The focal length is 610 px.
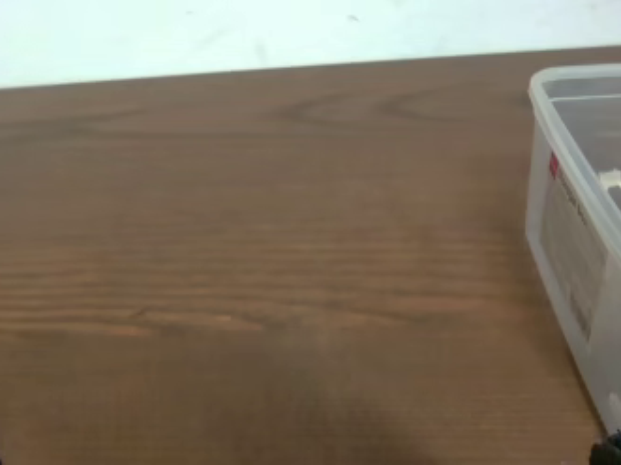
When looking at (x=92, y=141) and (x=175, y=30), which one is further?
(x=175, y=30)

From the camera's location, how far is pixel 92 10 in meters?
0.56

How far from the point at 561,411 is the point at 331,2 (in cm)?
41.7

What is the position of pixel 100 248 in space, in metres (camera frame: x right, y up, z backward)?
(-0.138, -0.011, -0.396)

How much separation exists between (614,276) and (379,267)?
0.501 feet

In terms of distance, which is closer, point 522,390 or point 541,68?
point 522,390

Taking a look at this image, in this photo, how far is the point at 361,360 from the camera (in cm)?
30.7

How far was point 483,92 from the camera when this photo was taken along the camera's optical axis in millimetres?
530

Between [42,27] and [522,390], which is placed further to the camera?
[42,27]

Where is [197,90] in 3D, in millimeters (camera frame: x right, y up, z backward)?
(-107, 133, -576)

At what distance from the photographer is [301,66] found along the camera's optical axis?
600 millimetres

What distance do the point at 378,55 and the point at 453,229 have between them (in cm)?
26.7

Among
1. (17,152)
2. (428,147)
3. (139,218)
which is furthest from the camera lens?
(17,152)

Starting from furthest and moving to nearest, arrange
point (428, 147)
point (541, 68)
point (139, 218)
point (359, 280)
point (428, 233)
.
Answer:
1. point (541, 68)
2. point (428, 147)
3. point (139, 218)
4. point (428, 233)
5. point (359, 280)

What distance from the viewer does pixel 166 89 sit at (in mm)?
585

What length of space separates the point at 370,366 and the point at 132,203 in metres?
0.22

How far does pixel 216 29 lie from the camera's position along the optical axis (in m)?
0.58

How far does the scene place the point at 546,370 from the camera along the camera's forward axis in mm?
295

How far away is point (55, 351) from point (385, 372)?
177 millimetres

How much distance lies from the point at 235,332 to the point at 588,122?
22.1 cm

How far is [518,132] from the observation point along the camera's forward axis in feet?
1.56

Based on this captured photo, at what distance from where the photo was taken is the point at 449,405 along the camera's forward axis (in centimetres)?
28.2

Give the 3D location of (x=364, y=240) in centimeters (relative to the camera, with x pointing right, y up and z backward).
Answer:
(3.4, -0.5, -38.3)
